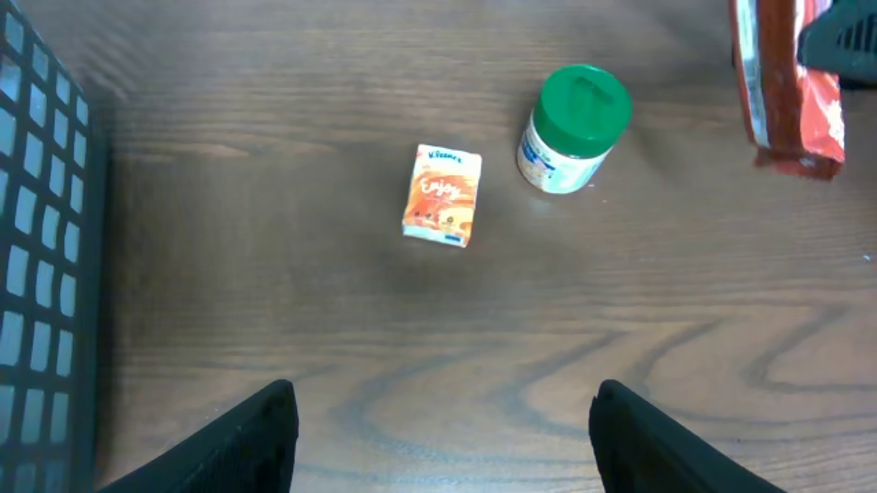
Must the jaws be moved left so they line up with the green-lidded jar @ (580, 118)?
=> no
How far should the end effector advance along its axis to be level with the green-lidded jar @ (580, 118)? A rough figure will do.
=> 25 cm
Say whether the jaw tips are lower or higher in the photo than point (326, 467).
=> higher
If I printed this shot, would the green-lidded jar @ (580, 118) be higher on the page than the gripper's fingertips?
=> yes
